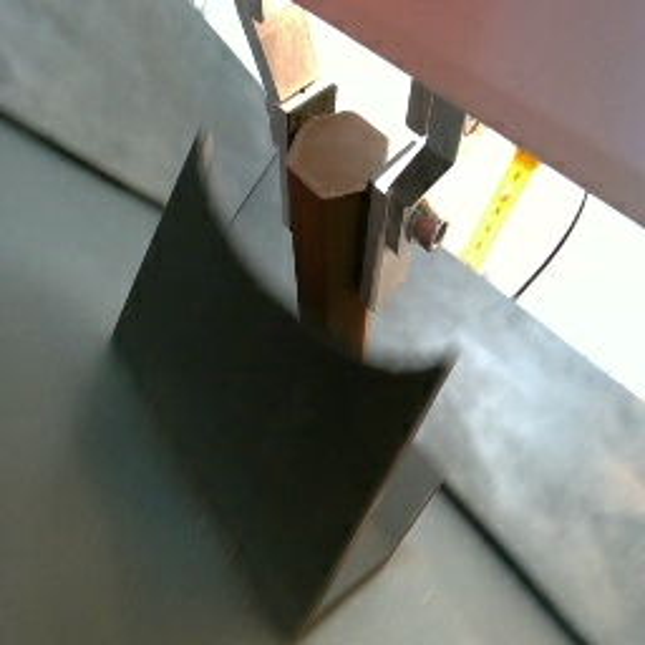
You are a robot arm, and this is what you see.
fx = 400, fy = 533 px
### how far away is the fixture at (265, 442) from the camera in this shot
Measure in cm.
Approx. 12 centimeters.

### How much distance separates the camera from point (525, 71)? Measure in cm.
Approx. 6 centimeters.

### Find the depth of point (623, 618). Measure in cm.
Approx. 26 centimeters.

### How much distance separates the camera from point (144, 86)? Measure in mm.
Approx. 381 millimeters.

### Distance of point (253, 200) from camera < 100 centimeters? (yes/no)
Yes.

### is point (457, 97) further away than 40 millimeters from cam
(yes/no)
Yes.

